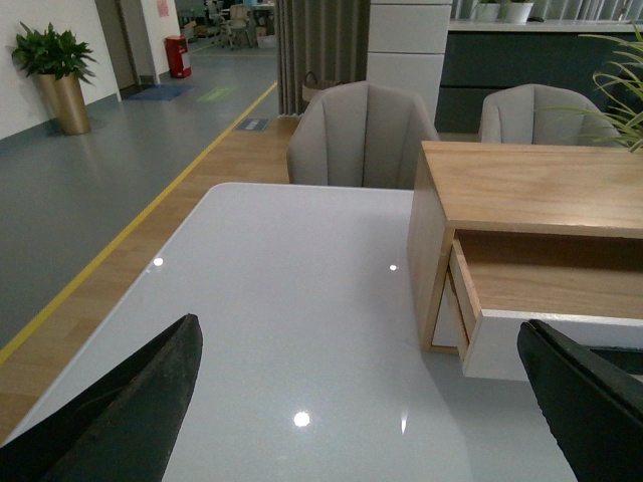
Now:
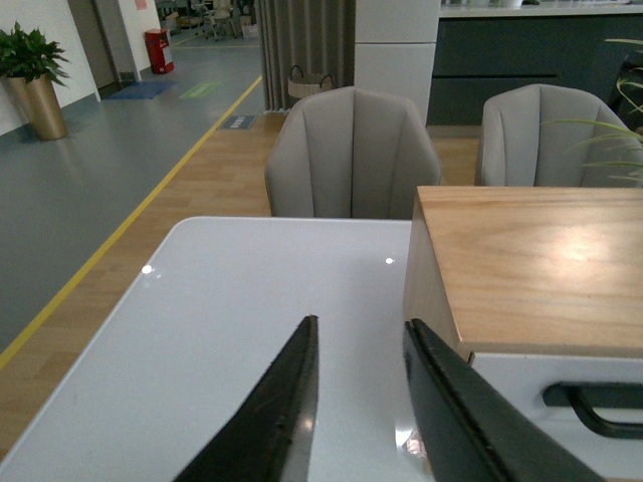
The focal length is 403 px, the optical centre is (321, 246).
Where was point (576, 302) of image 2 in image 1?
[534, 204]
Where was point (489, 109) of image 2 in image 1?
[488, 104]
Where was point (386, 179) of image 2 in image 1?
[394, 161]
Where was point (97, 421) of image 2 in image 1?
[159, 315]
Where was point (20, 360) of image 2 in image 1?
[50, 325]
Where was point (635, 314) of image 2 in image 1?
[575, 211]
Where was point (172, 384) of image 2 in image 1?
[217, 294]
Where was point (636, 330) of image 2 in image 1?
[574, 218]
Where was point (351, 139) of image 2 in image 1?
[364, 124]
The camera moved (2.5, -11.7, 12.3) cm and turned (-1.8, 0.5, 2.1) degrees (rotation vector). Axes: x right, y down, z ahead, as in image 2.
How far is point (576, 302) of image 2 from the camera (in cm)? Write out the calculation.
Match in image 1: (534, 204)
Lens distortion: small
Corrected for the turn = (534, 204) rotated by (1.8, -0.5, -2.1) degrees = (528, 184)
Parallax in y = 184 - 302 = -118 px
Pixels from centre = 184 - 246 = -62 px
Depth = (focal length × move down - pixels from centre × move ahead) / parallax = (403 × (-11.7) - (-62) × 12.3) / (-118) = (-4715.1 - (-762.6)) / (-118) = -3952.5 / (-118) = 33.5 cm
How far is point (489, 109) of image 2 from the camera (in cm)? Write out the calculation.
Match in image 1: (488, 104)
Lens distortion: small
Corrected for the turn = (488, 104) rotated by (1.8, -0.5, -2.1) degrees = (480, 84)
Parallax in y = 84 - 109 = -25 px
Pixels from centre = 84 - 246 = -162 px
Depth = (focal length × move down - pixels from centre × move ahead) / parallax = (403 × (-11.7) - (-162) × 12.3) / (-25) = (-4715.1 - (-1992.6)) / (-25) = -2722.5 / (-25) = 108.9 cm
